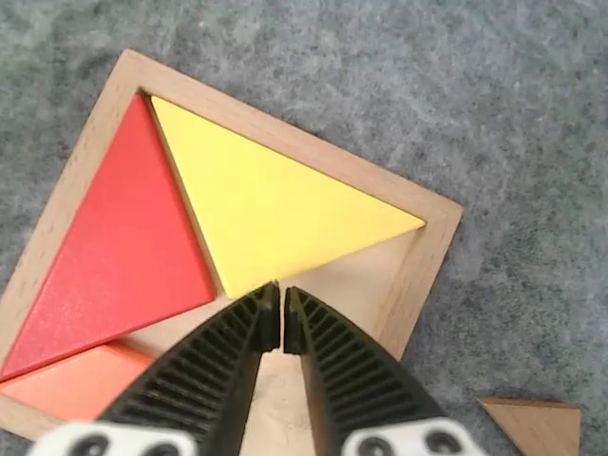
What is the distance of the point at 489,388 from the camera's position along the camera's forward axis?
0.493 ft

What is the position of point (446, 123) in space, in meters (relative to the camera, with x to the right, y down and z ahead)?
(0.051, -0.035, 0.151)

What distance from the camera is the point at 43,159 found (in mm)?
140

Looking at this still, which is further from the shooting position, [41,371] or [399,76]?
[399,76]

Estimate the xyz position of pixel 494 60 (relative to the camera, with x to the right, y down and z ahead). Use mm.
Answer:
(68, -57, 153)

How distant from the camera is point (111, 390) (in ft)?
0.43

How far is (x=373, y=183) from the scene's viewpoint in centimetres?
14.1

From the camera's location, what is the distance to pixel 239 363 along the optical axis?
0.311 feet

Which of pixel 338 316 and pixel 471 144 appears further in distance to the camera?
pixel 471 144

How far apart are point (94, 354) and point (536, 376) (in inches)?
5.78

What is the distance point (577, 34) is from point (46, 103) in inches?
7.31

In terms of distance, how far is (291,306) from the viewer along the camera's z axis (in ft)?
0.39

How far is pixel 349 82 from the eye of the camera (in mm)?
148

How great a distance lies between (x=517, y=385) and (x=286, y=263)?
0.302ft

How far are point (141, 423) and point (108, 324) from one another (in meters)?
0.06

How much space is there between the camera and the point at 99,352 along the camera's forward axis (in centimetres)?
13.1

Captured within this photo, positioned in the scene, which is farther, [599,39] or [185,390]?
[599,39]
